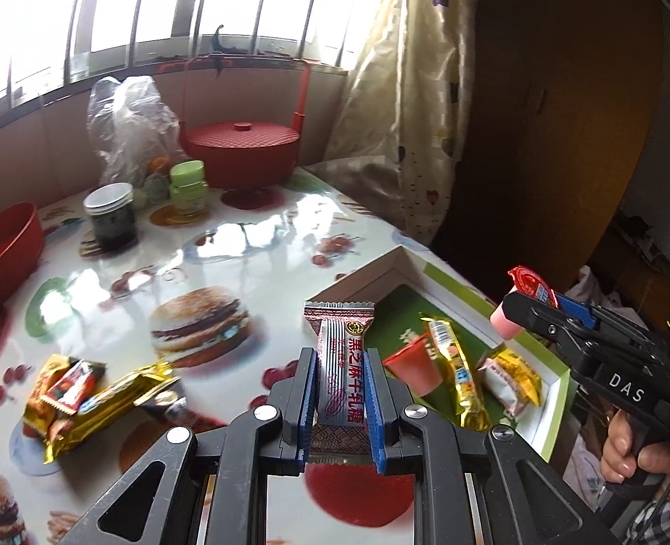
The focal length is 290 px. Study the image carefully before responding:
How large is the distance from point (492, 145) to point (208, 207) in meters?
0.873

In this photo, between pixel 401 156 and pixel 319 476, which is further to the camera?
pixel 401 156

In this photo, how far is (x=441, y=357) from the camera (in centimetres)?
23.6

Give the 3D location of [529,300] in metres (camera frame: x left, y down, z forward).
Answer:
(-0.113, 0.015, 0.139)

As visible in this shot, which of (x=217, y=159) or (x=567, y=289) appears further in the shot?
(x=567, y=289)

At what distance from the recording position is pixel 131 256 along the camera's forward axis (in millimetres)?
279

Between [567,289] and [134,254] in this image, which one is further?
[567,289]

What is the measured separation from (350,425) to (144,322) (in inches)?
8.67

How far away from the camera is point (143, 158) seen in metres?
0.341

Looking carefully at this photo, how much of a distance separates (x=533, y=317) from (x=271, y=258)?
0.267 meters

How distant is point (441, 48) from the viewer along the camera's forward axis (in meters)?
0.533

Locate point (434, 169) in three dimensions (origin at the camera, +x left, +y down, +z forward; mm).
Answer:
(-261, -273, 692)

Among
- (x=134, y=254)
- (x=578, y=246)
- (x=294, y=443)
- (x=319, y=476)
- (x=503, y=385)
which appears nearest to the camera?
(x=294, y=443)

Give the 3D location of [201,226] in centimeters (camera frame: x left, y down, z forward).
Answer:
(17.5, -6.2, 34.5)

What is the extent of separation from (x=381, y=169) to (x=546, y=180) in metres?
0.559

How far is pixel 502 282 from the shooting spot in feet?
3.063

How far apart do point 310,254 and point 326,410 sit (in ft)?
0.821

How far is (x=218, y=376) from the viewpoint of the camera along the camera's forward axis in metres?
0.200

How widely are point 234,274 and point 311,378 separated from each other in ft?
0.714

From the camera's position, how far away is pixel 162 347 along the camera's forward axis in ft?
0.675

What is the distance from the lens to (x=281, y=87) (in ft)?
1.949

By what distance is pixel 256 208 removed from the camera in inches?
15.74

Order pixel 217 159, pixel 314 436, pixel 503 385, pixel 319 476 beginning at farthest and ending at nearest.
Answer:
pixel 217 159 → pixel 503 385 → pixel 319 476 → pixel 314 436
